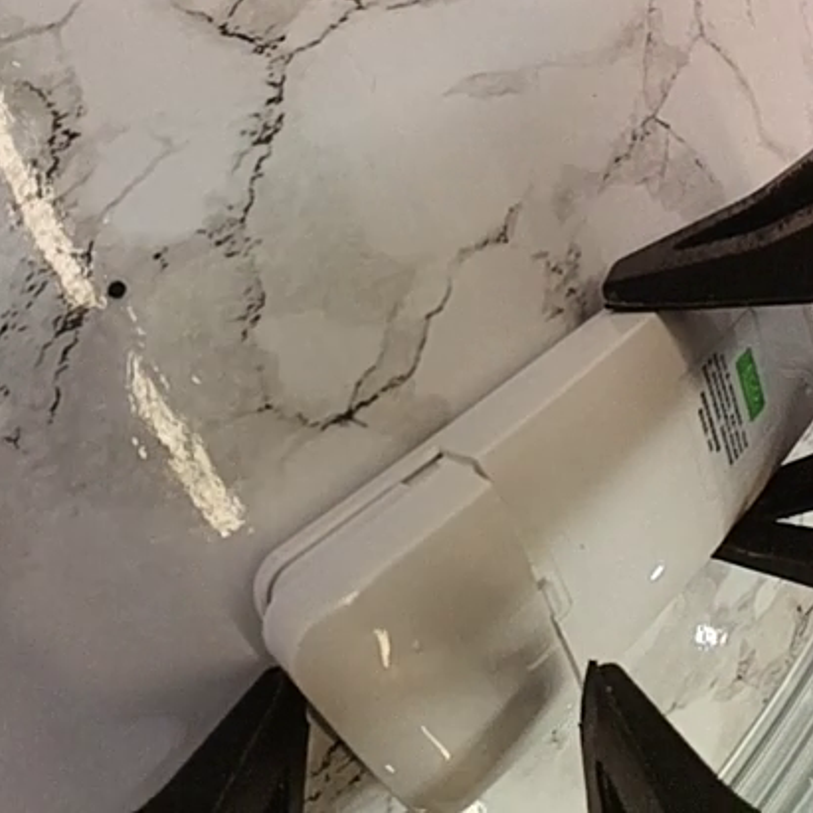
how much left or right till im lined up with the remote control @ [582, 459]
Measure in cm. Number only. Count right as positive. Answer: 2.2
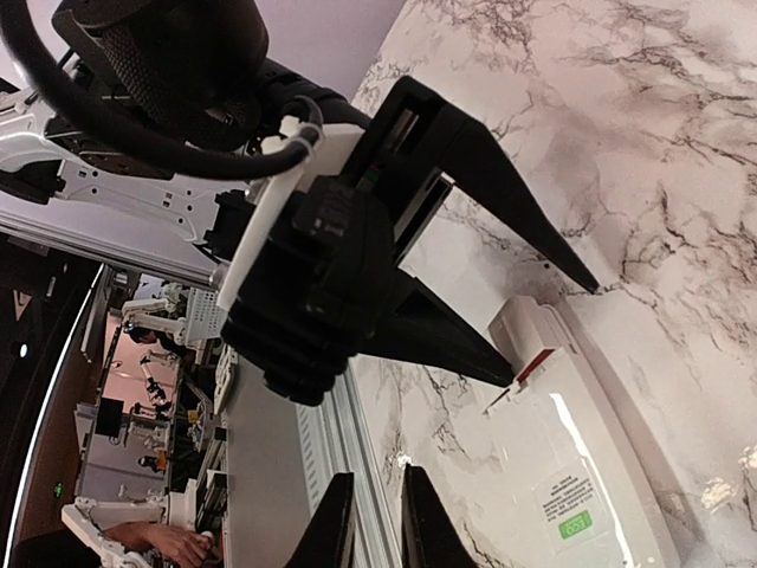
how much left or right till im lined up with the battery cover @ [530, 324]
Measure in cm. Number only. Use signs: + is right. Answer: 6.9
